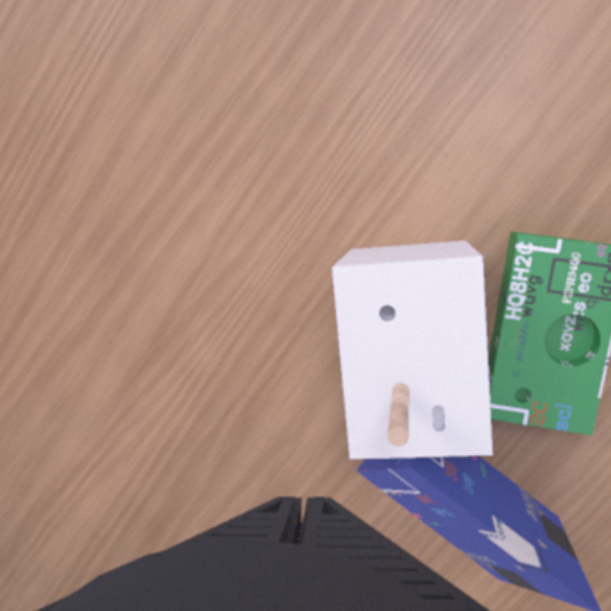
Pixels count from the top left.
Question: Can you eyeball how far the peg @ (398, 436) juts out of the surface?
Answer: 4.5 centimeters.

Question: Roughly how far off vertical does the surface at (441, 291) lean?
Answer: 90°.

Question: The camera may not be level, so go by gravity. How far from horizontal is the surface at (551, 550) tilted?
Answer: 90°.

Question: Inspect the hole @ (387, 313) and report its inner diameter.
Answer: 0.7 centimeters.

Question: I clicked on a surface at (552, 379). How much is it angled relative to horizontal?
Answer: 0°.

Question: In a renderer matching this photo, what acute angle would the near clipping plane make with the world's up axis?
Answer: 74°.

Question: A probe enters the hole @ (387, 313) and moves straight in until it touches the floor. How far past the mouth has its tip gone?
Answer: 1.1 centimeters.

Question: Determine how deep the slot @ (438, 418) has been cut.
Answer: 0.5 centimeters.

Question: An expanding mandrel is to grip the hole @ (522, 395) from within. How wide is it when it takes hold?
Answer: 0.8 centimeters.

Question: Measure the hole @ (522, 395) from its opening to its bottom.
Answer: 0.5 centimeters.

